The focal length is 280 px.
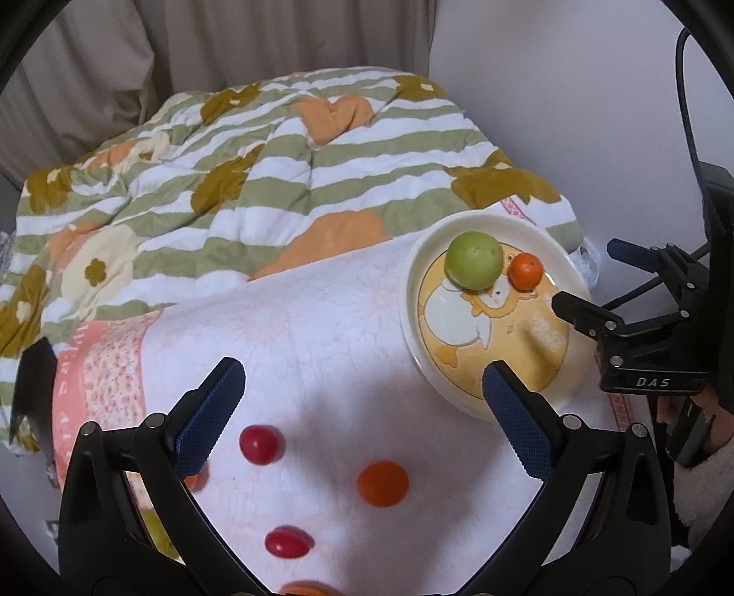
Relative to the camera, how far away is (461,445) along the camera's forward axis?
0.192m

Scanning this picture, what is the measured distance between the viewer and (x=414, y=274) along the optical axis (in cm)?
23.6

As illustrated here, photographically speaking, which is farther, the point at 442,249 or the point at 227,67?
the point at 227,67

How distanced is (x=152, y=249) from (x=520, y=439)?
26.27 inches

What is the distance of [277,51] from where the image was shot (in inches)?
32.80

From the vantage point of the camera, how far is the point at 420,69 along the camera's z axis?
98.0 centimetres

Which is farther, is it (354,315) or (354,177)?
(354,177)

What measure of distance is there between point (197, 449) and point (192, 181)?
67.6 cm

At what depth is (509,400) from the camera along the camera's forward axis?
0.271 feet

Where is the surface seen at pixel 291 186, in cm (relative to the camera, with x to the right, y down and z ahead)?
(-14.5, -18.6, 52.7)

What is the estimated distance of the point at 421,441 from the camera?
0.195m

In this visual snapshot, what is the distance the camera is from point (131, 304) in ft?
1.382

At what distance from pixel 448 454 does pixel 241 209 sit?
0.485 meters

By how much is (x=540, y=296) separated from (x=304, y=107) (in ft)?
2.289

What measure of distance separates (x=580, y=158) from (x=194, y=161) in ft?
3.372

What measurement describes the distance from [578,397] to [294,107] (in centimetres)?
83.4

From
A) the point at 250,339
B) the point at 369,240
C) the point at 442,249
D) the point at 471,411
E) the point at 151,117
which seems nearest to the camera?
the point at 471,411

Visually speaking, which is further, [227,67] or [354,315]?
[227,67]

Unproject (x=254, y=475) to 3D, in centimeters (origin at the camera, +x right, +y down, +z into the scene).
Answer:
(-9.0, 15.8, 17.6)

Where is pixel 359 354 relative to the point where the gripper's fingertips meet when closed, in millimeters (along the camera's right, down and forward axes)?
(-5, 26, 97)

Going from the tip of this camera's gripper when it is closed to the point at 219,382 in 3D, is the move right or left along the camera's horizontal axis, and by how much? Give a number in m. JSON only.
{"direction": "left", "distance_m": 0.051}

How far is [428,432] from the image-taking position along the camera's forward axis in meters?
0.198

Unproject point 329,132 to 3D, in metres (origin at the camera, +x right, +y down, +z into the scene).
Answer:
(-0.090, -0.374, 0.640)

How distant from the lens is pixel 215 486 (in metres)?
0.166

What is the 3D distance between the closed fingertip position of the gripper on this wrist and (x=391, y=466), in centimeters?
10.6

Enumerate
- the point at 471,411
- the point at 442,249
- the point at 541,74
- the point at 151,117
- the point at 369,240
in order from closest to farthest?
1. the point at 471,411
2. the point at 442,249
3. the point at 369,240
4. the point at 541,74
5. the point at 151,117

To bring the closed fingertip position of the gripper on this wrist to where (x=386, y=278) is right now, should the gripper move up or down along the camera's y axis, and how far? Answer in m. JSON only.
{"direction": "up", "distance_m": 0.036}
